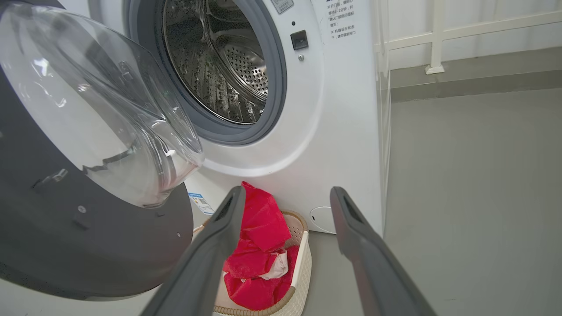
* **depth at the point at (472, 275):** 0.378 m.
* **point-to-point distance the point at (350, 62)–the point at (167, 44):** 0.396 m.
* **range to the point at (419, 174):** 0.611 m.
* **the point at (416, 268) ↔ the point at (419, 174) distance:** 0.286 m.
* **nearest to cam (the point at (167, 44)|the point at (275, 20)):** The point at (275, 20).
